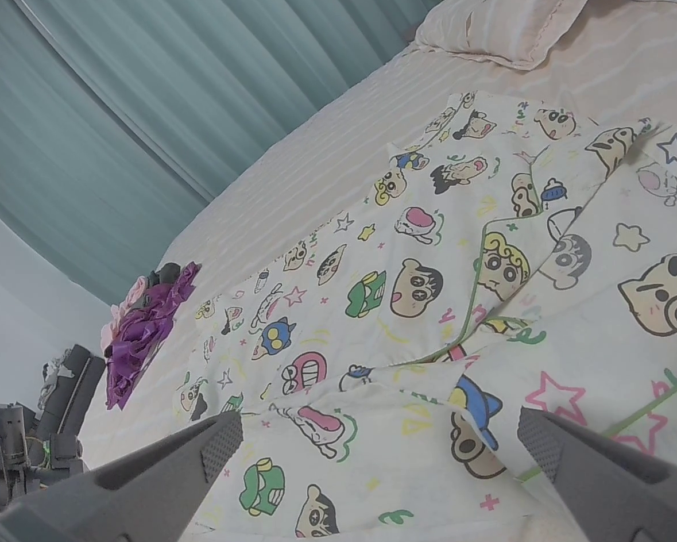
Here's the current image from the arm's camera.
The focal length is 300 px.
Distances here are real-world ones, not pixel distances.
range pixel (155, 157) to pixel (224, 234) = 120 centimeters.
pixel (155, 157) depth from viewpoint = 154 centimeters.
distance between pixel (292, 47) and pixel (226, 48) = 33 centimeters.
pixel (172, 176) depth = 161 centimeters.
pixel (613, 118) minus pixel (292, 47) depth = -104 centimeters.
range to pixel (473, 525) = 10 centimeters.
